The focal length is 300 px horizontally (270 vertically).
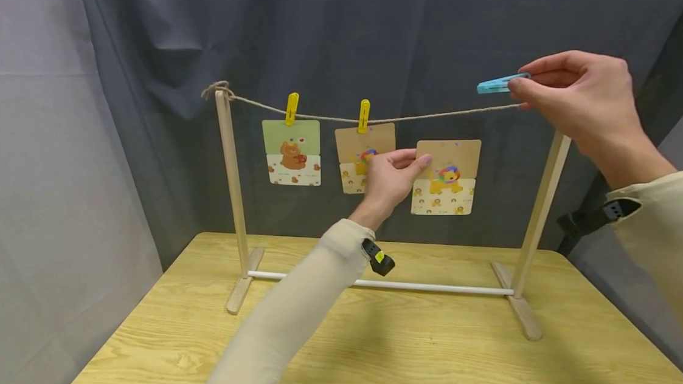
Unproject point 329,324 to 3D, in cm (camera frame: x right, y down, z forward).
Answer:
(-2.3, 28.5, 57.0)

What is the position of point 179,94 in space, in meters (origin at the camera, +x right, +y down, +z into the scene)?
(-0.341, -0.228, 0.606)

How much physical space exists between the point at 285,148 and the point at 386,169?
186 millimetres

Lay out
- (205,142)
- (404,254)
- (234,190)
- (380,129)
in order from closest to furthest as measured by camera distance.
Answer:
(380,129), (234,190), (205,142), (404,254)

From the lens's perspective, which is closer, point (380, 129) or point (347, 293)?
point (380, 129)

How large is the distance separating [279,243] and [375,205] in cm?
48.2

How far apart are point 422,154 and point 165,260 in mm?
679

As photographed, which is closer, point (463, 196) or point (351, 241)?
point (351, 241)

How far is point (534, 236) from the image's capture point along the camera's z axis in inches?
22.53

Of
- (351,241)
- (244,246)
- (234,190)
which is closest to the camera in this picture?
(351,241)

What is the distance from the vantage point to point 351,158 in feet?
1.70

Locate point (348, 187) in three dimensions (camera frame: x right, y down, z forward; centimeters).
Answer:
(1.3, -0.9, 54.7)

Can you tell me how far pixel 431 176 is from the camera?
1.588 ft

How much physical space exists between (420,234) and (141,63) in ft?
2.59

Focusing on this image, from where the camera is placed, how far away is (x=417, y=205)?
1.635ft

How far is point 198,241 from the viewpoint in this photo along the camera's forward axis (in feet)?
2.69

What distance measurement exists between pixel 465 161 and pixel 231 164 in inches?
15.55

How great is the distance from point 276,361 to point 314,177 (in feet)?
1.08

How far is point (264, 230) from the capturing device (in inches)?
33.75

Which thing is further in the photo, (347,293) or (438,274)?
(438,274)

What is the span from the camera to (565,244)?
0.84 meters

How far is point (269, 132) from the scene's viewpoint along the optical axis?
503 millimetres

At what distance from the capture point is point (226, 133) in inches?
19.87
